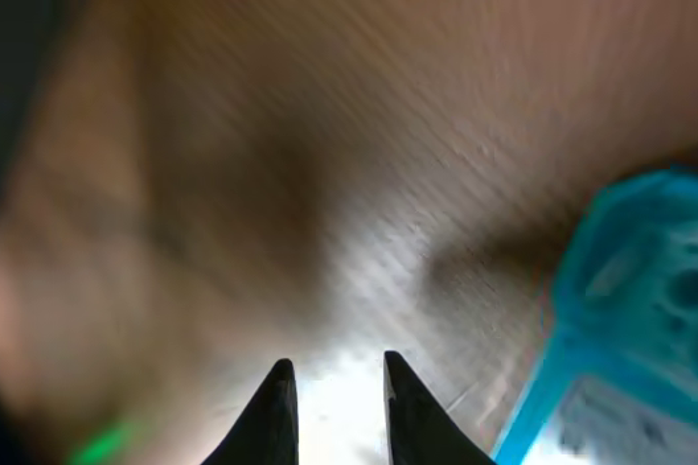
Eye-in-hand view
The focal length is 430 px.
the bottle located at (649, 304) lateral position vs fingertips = 7.2 cm to the right
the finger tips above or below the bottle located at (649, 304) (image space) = below
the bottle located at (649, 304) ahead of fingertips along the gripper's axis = 0.9 cm
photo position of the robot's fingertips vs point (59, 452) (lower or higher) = higher
